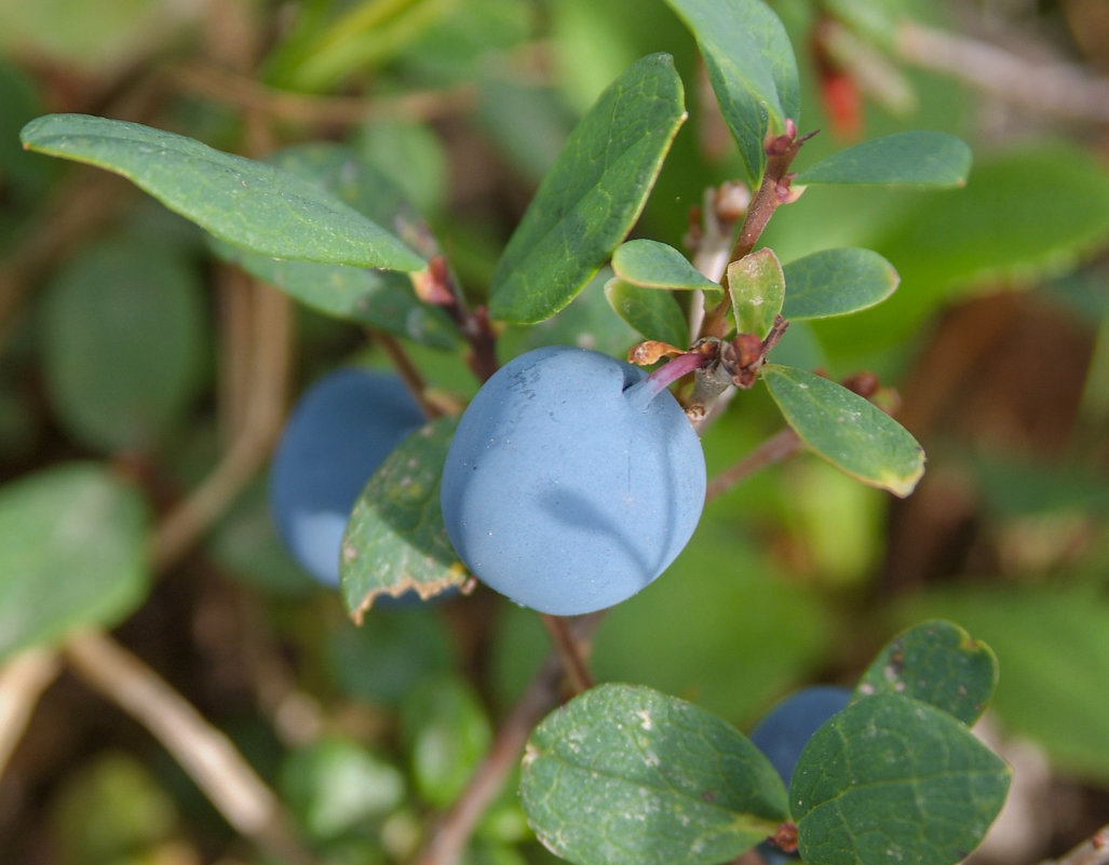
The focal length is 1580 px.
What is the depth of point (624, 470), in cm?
5.7
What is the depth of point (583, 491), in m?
0.056
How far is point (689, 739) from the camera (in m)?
0.064
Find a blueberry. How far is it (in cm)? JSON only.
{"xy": [572, 481], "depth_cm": 5.6}
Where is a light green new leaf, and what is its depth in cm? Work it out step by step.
Location: (224, 191)
Edge pixels: (31, 121), (420, 264)
Size in pixels = √((420 − 31)² + (264 − 121)²) = 414 px
Actual size ≈ 1.5 cm
Depth = focal length × actual size / size in pixels = 1580 × 1.5 / 414 = 5.7 cm
